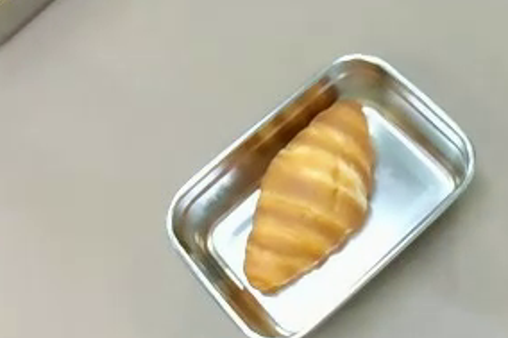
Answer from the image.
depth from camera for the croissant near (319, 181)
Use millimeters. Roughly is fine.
418
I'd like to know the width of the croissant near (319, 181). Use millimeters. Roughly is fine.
71
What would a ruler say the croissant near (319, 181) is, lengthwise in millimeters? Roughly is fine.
118
